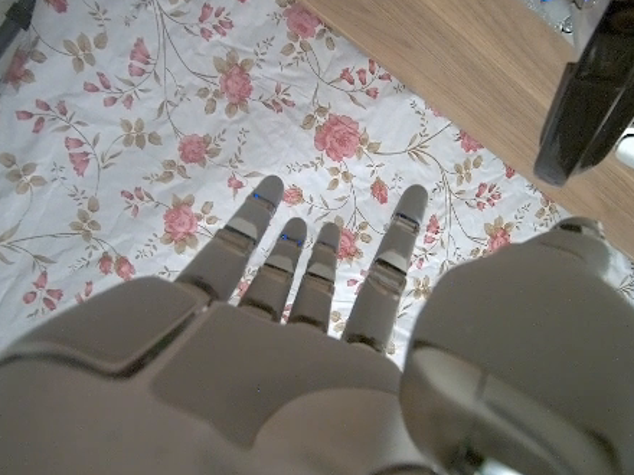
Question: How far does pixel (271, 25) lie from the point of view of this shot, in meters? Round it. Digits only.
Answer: 0.58

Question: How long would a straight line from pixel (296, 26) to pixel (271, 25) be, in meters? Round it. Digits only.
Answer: 0.04

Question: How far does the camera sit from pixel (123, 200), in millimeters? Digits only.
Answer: 560

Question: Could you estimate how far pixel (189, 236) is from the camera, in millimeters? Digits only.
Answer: 573

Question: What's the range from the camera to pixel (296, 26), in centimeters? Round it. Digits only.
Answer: 58

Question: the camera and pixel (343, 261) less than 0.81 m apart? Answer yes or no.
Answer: yes

